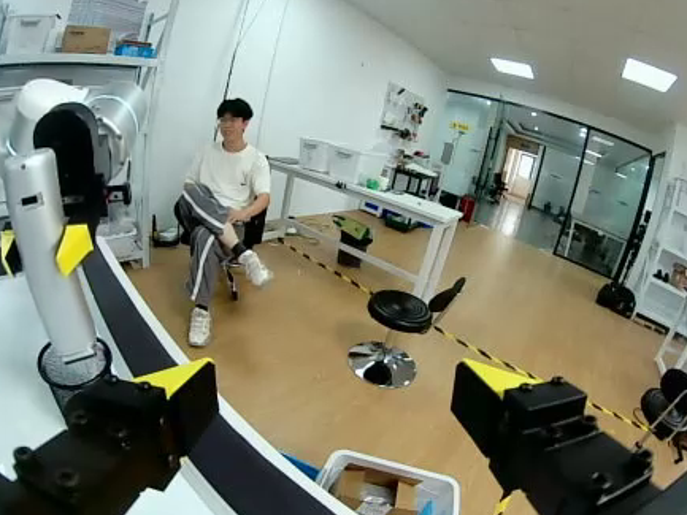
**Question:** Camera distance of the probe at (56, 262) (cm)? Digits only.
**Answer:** 18.3

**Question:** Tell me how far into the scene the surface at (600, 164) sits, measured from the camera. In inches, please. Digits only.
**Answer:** 178.3

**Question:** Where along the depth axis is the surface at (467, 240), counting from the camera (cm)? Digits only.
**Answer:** 463.7

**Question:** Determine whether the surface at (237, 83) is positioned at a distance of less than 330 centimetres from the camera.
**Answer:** yes

